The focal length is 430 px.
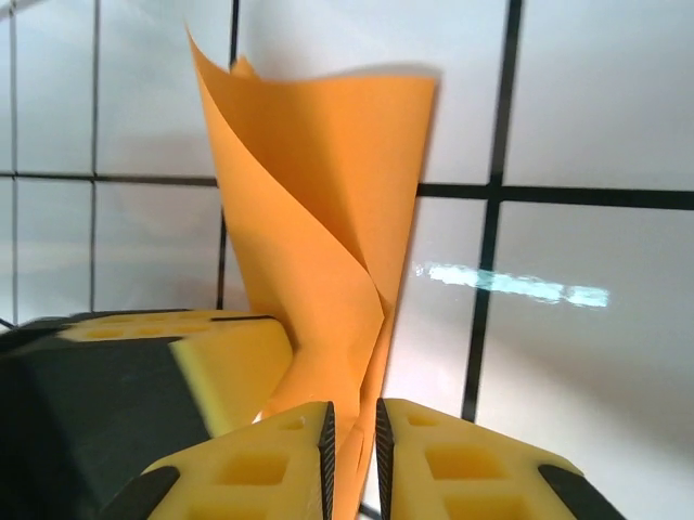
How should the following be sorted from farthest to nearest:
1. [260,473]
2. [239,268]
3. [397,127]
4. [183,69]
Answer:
[183,69] > [239,268] > [397,127] > [260,473]

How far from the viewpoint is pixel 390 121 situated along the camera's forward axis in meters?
0.12

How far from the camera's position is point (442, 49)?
113 mm

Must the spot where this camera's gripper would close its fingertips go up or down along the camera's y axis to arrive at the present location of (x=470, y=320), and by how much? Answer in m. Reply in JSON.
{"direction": "up", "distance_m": 0.020}

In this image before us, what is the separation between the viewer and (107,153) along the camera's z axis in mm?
208

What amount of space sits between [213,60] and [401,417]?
0.487 ft

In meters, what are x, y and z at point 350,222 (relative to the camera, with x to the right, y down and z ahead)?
(0.001, -0.013, 0.129)

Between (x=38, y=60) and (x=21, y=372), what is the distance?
22.5 centimetres

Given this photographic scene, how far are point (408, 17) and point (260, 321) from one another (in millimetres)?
99

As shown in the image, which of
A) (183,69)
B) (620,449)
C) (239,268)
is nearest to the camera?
(620,449)

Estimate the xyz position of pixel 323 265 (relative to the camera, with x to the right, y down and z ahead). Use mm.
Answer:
(-7, 0, 132)

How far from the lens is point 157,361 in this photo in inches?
4.31

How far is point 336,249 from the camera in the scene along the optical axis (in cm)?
12.8

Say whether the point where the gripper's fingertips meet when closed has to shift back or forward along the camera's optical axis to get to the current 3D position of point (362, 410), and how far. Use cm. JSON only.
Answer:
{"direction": "forward", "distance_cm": 3.9}

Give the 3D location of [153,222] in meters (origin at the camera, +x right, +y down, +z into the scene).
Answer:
(-0.086, -0.019, 0.189)

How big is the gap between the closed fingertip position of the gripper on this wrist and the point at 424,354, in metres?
0.04

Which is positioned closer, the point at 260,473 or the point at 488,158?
the point at 260,473

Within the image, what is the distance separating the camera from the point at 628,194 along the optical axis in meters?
0.09

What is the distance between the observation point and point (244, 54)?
0.504ft

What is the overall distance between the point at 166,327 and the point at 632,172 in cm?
12.8

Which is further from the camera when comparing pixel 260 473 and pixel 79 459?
pixel 79 459

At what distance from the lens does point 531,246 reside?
10.4cm

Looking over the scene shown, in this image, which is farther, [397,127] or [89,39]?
[89,39]

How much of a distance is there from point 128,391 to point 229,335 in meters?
0.03

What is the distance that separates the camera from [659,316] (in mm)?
91

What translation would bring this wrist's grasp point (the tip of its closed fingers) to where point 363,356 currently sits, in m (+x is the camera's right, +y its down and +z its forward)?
(0.003, -0.007, 0.036)
